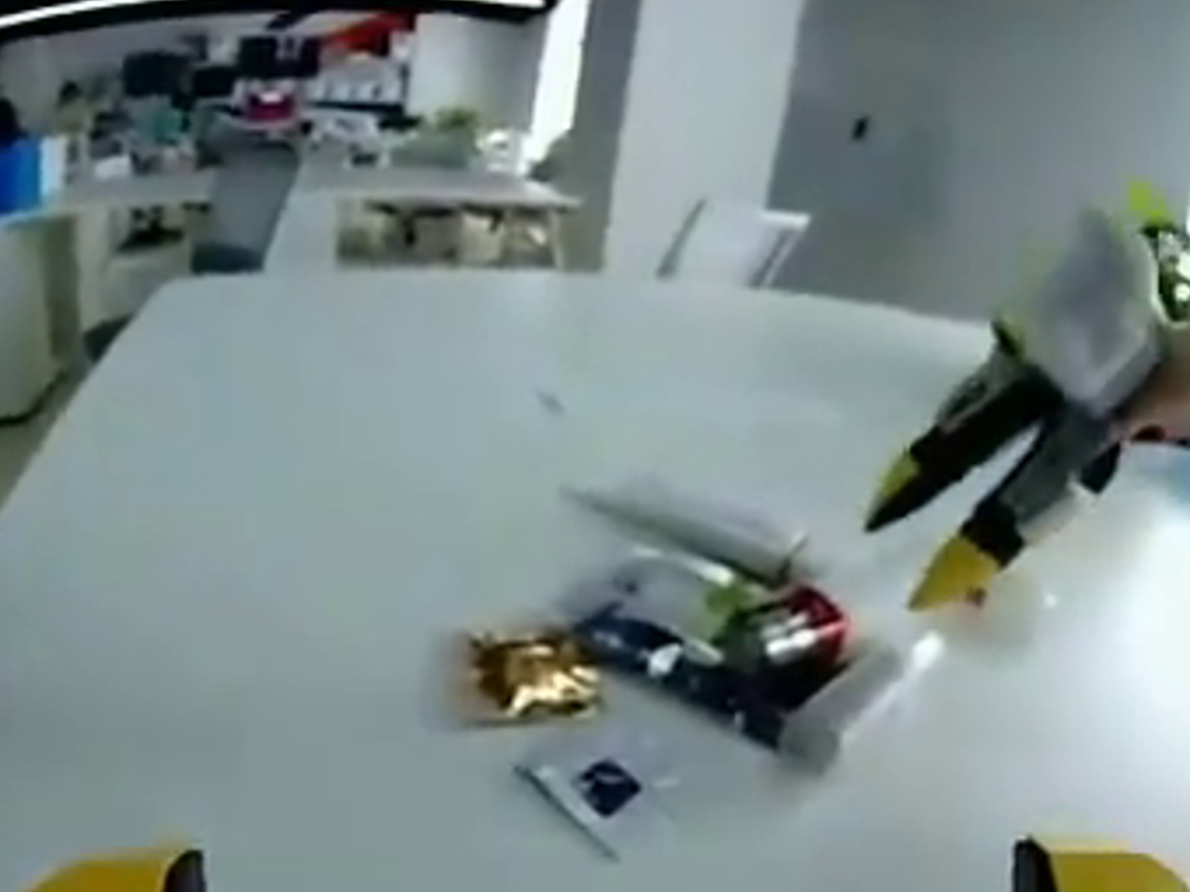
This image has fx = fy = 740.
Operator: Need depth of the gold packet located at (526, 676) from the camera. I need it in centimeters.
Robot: 34.0
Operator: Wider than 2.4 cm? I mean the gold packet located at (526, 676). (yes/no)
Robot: Yes
